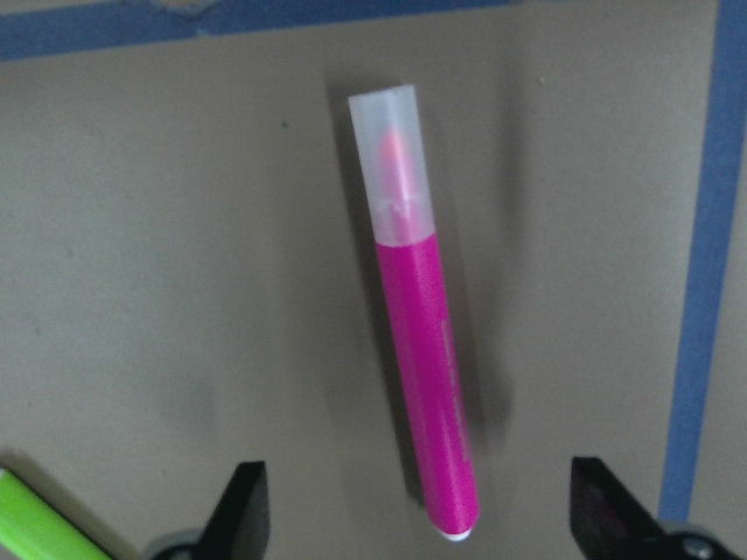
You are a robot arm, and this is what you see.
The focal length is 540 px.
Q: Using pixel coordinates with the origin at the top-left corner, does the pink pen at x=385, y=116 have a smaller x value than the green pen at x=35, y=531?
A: No
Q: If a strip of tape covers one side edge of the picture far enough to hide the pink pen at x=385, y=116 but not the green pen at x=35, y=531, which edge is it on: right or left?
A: Right
